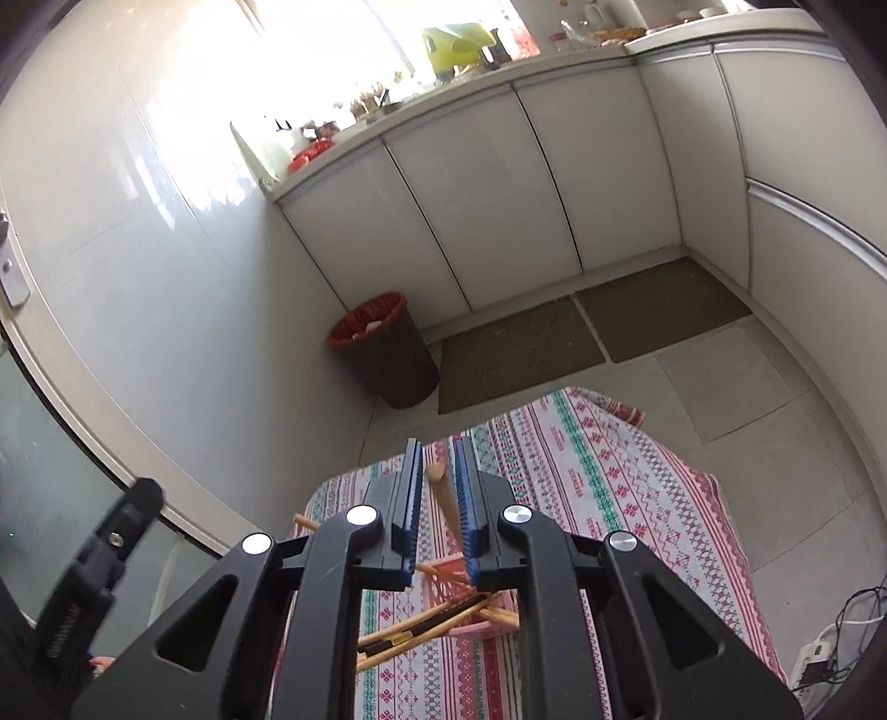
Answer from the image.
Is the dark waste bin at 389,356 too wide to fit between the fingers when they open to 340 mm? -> No.
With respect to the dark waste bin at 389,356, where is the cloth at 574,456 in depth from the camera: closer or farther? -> Closer.
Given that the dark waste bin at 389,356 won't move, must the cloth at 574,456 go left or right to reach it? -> Left.
